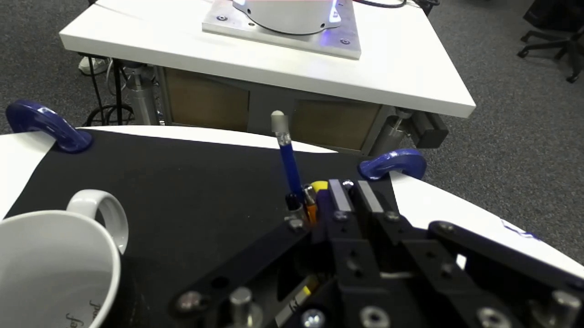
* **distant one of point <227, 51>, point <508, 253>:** point <227, 51>
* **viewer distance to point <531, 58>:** 2.45 m
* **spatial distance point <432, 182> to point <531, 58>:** 1.88 m
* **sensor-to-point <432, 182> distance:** 1.41 m
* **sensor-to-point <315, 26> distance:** 0.50 m
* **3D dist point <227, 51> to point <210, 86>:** 0.24 m
